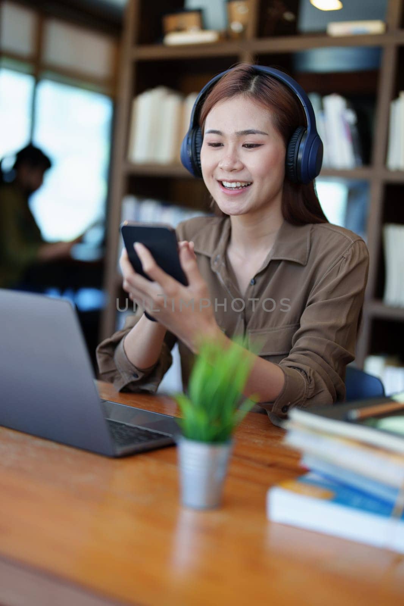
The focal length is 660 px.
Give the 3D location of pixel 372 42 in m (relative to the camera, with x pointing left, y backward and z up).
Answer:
(-0.64, -2.48, 0.97)

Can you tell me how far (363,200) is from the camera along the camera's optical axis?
2852 millimetres

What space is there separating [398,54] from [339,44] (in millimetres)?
233

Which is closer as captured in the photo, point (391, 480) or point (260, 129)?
point (391, 480)

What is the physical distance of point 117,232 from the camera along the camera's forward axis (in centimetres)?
303

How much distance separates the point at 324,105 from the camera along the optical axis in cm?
265

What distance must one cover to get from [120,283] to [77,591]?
2.54 meters

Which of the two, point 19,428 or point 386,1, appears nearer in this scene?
point 19,428

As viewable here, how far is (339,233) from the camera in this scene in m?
1.57

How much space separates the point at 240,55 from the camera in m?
2.76

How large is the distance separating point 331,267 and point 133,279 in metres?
0.66

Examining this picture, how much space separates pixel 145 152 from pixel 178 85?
463 millimetres

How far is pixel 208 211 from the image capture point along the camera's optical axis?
3.04 meters

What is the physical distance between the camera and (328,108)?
8.64 ft

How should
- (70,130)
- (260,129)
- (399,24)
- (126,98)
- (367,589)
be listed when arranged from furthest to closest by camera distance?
(70,130) → (126,98) → (399,24) → (260,129) → (367,589)

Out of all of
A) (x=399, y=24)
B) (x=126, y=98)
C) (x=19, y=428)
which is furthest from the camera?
(x=126, y=98)

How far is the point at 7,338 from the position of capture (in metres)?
0.98

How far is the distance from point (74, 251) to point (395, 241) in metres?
3.61

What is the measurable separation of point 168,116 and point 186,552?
8.47ft

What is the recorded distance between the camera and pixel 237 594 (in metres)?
0.59

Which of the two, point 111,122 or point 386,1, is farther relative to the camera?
point 111,122

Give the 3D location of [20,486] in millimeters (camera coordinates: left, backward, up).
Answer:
(223, -816, -225)

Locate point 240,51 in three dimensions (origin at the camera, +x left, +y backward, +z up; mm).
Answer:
(-161, -2748, 1041)
